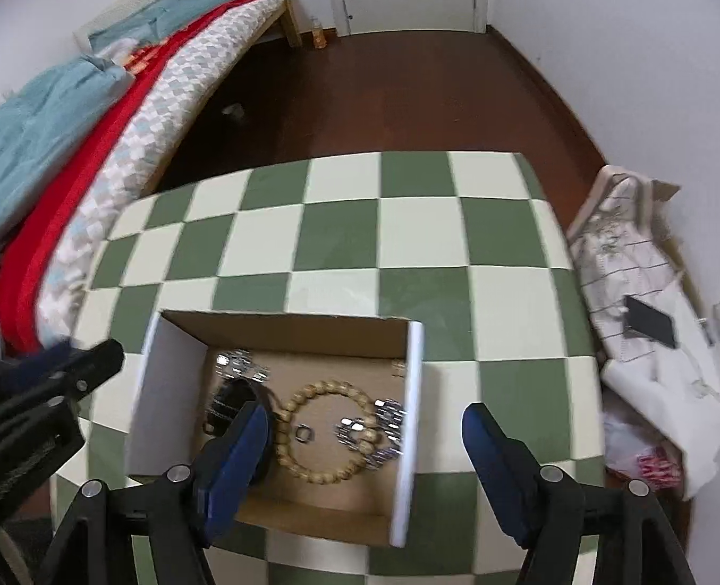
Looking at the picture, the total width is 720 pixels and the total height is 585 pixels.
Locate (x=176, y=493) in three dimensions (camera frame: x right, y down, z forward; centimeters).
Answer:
(-4.7, 4.9, 6.2)

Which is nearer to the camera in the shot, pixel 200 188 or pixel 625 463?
pixel 200 188

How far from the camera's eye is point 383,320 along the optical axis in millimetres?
181

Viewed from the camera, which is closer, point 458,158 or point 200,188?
point 458,158

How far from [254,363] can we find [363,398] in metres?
0.095

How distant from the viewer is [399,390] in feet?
0.746

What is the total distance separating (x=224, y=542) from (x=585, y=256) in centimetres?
70.3

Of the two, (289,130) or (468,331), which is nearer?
(468,331)

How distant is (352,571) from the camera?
16.9cm

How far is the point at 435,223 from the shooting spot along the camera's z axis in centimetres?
29.1

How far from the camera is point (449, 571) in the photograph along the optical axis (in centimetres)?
16.0

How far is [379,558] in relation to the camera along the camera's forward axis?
173mm

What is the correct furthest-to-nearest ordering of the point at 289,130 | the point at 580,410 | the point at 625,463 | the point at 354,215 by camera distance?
the point at 289,130 > the point at 625,463 > the point at 354,215 > the point at 580,410

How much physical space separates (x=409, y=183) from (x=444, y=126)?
0.913m

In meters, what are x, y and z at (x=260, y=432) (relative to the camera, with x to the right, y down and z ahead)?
(-0.033, 0.046, 0.099)

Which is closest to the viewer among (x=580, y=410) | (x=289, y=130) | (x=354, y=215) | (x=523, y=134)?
(x=580, y=410)

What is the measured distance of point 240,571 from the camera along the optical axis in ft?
0.568

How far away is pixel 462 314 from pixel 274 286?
0.527 ft

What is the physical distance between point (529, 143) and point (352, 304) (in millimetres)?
1087

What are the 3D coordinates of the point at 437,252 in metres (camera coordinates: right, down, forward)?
(0.067, -0.035, 0.277)

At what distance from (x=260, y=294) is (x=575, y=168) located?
3.732ft

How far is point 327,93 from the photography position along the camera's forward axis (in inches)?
49.46

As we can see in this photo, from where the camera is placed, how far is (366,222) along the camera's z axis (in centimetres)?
30.2
